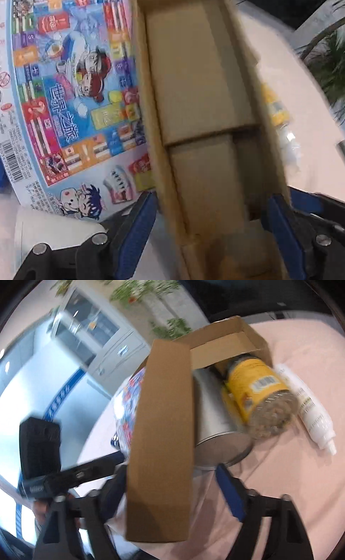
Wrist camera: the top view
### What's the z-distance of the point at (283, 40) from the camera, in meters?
Looks like 0.854 m.

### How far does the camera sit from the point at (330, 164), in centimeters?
Somewhere near 49.1 cm.

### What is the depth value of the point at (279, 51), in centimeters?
Looks like 74.0 cm.

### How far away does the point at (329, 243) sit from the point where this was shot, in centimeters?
It's 6.5 cm away.

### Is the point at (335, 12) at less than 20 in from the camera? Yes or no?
no

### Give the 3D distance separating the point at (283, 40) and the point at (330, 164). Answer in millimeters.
Best guess: 656 mm.

